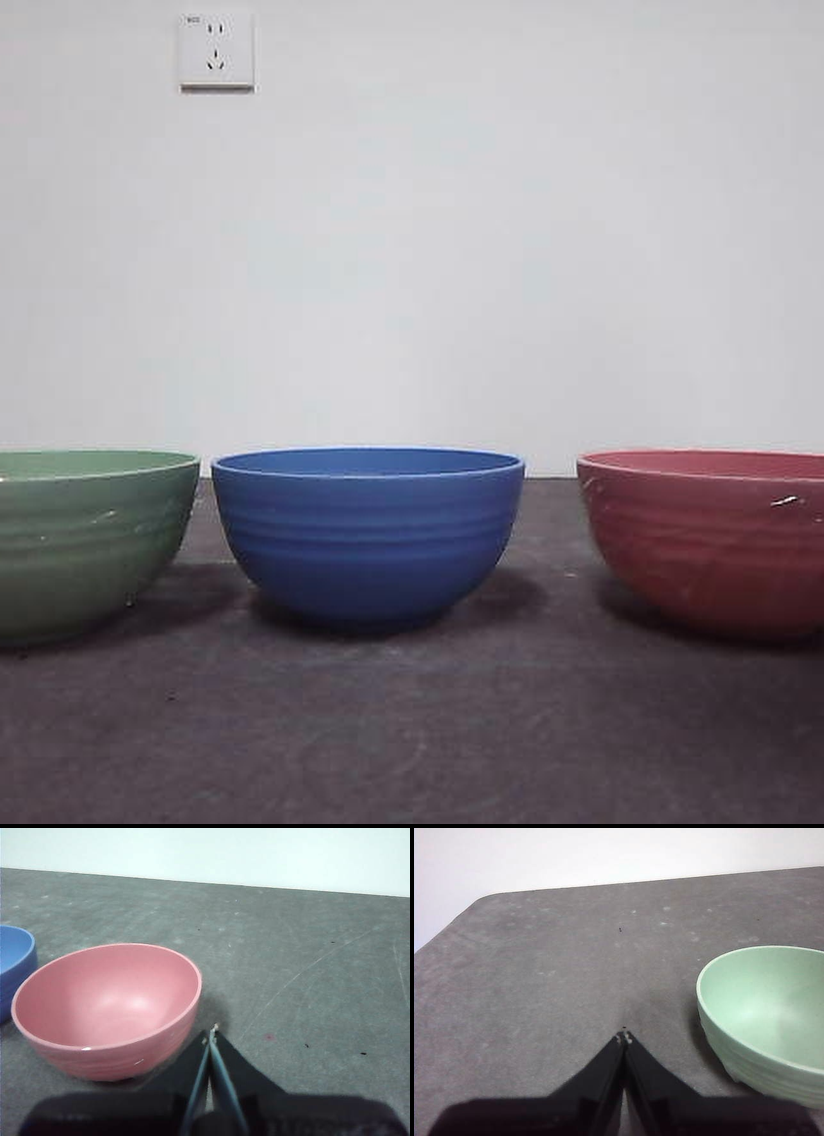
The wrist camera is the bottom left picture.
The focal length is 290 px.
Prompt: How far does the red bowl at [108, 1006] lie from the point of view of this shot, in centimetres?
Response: ~31 cm

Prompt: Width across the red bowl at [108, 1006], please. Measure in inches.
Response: ~5 in

